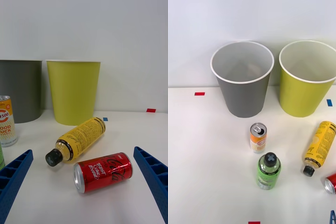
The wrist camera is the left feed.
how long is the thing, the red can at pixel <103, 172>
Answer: It's about 117 millimetres long.
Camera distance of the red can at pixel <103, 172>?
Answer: 240 millimetres from the camera.
